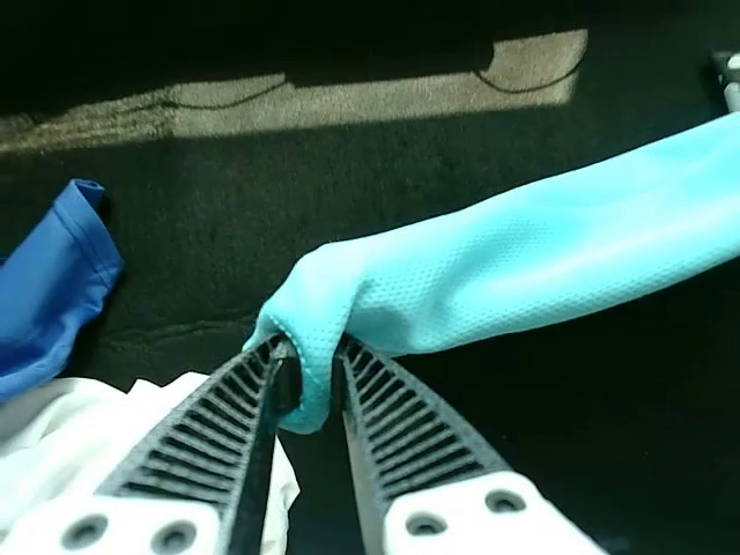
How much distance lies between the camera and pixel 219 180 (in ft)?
1.236

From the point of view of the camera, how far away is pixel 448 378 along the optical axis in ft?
1.076

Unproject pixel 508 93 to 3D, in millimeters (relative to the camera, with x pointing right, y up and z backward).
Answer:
(104, 139, -396)

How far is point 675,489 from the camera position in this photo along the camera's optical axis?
0.307 m

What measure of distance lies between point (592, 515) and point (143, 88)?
0.423m

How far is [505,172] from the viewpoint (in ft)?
1.236

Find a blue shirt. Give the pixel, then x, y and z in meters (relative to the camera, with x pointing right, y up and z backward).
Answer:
(52, 295), at (-0.184, -0.011, -0.304)

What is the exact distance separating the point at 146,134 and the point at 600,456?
378 millimetres

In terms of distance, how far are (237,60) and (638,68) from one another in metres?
0.309

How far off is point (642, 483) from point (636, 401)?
0.155 ft

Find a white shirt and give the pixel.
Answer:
[69, 444]

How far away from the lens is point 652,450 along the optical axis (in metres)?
0.314

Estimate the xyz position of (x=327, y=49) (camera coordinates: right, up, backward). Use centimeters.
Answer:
(-3.3, 17.7, -40.7)

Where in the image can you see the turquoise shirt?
(509, 279)

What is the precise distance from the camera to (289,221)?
14.42 inches

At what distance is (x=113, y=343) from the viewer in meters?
0.344

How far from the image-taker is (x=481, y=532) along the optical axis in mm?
73
